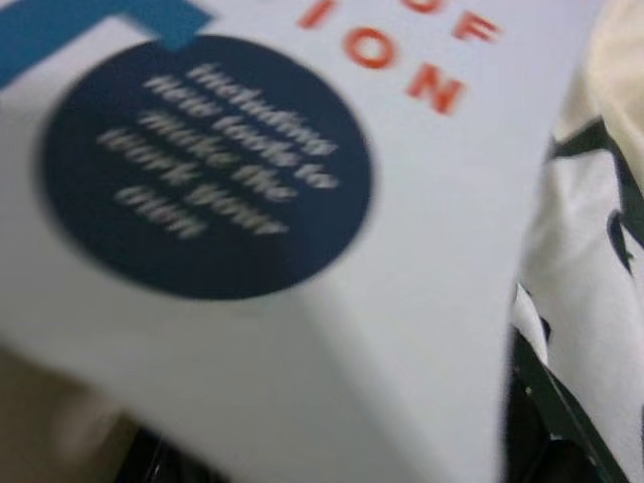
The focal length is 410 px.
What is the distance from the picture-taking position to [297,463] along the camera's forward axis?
0.081 metres

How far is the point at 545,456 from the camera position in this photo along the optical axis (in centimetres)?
6.4

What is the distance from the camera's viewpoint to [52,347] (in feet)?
0.271

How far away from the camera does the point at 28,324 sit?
0.274 ft

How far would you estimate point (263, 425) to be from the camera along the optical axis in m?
0.081

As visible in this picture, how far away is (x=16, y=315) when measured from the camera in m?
0.084

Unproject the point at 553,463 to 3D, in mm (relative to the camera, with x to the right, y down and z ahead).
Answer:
(36, 35, 64)

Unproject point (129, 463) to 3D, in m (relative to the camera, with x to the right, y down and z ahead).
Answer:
(-0.033, 0.038, 0.069)

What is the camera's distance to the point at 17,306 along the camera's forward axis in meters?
0.084

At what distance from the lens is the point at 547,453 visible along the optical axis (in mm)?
64

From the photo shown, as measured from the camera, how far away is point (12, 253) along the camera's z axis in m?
0.085
